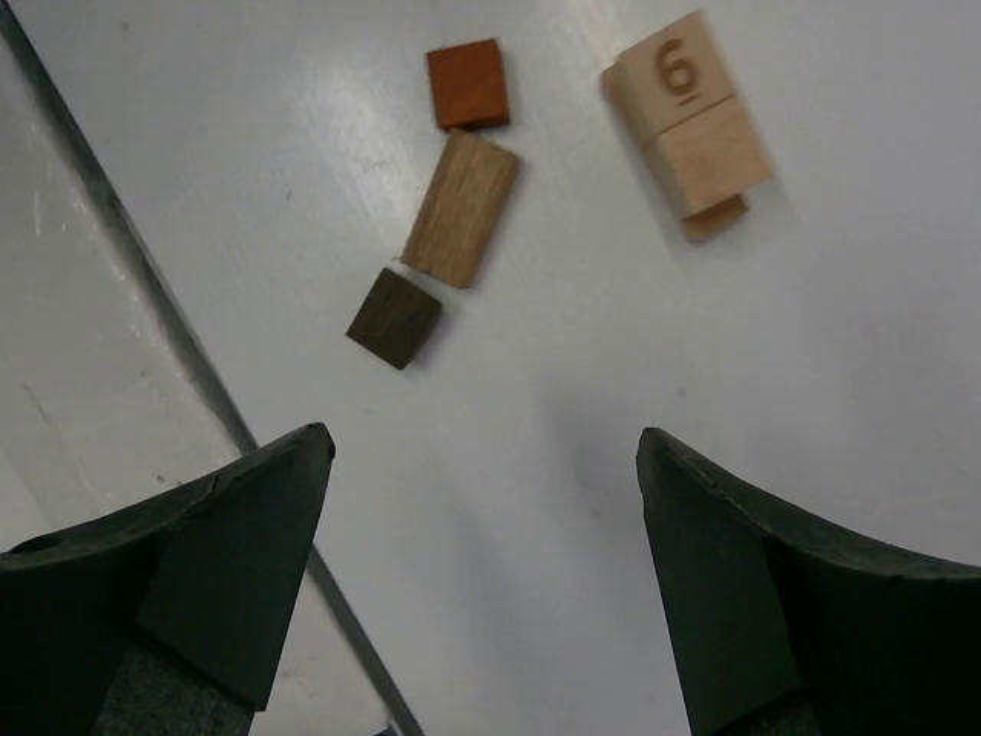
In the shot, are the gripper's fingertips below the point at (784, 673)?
no
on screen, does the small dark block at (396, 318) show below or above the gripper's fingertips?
above
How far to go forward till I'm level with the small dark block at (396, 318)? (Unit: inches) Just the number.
3.8
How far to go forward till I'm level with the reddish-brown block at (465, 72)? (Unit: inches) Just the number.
6.2
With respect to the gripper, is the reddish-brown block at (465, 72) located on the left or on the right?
left
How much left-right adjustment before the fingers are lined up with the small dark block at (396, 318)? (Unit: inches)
left: 1.6
